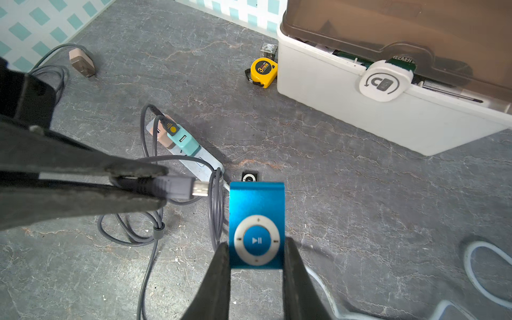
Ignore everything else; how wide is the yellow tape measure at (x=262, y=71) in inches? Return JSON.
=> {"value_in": 2.3}
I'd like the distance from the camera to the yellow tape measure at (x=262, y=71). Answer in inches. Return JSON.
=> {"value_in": 15.0}
